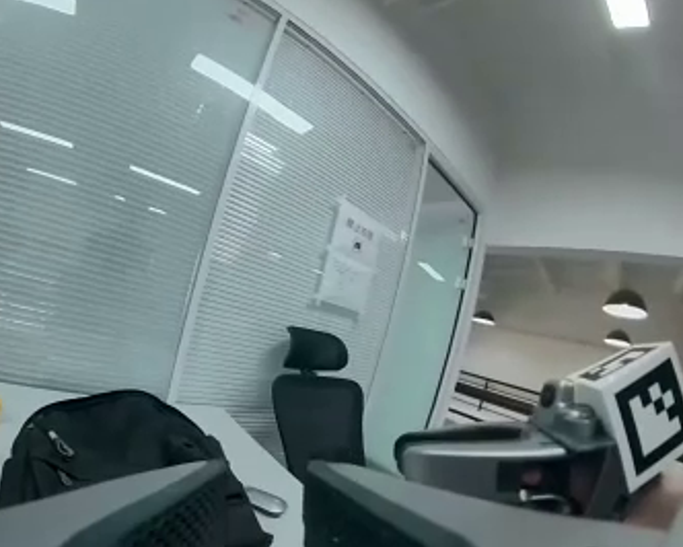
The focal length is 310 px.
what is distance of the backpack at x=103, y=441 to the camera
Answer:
340 mm
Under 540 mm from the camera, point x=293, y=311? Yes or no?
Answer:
no
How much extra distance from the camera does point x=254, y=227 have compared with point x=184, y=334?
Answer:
195 mm
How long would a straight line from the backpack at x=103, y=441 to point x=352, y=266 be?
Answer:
1247 mm
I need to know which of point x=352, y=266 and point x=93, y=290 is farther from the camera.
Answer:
point x=352, y=266
